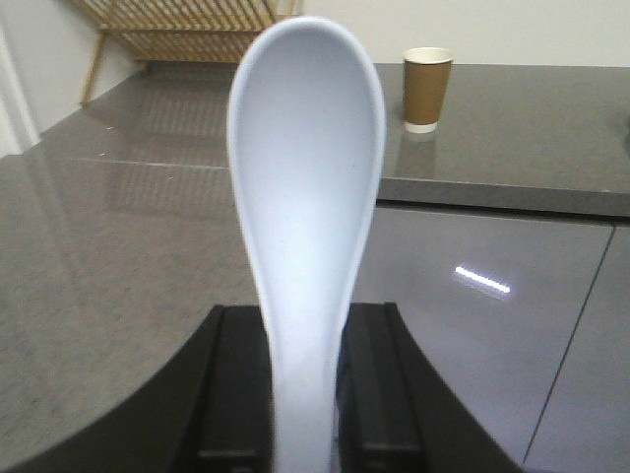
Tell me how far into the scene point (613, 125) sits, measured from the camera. The distance between the lens and point (613, 125) is 877 millimeters.
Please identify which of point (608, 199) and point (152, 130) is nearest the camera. Of point (608, 199) and point (152, 130), the shallower in depth is point (608, 199).
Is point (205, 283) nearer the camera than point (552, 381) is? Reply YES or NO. YES
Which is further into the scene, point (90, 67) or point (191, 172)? Looking at point (90, 67) and point (191, 172), the one further back is point (90, 67).
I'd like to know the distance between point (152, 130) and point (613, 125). Taking depth into account, point (152, 130) and point (613, 125) are 866 millimeters apart.
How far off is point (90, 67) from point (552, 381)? The distance of point (552, 381) from point (90, 67) is about 1144 millimeters.
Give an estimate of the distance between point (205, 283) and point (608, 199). As the crow flies, point (205, 283) to point (608, 199) is 584 millimeters.
